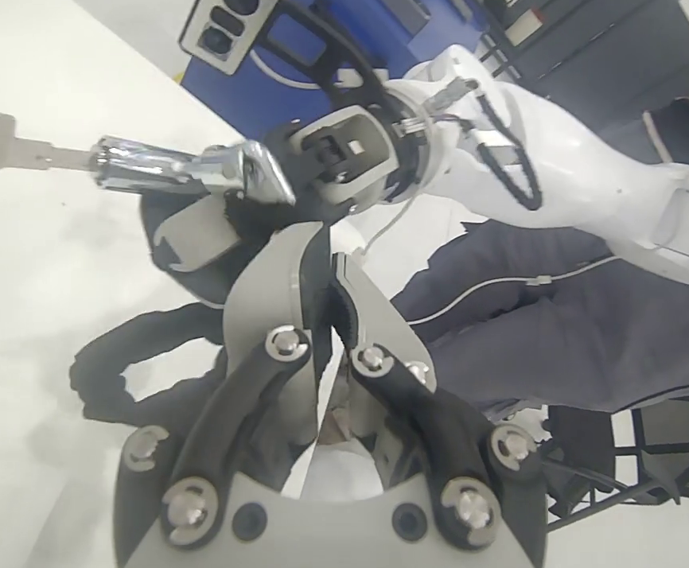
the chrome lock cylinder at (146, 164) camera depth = 0.120 m
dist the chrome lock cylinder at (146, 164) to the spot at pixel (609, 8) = 4.868 m
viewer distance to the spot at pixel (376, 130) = 0.187 m
